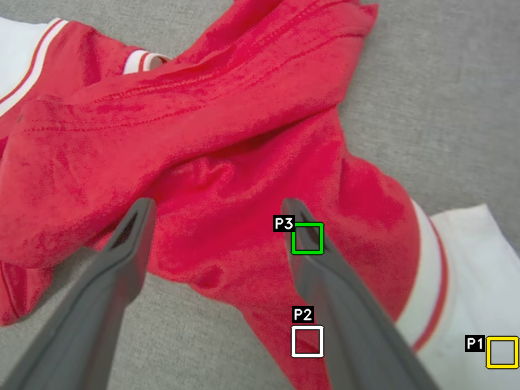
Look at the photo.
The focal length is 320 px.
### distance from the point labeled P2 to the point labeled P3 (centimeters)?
8.2

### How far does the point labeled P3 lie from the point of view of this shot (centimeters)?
8.9

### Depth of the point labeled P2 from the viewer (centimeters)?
14.9

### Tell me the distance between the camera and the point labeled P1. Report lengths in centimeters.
15.5

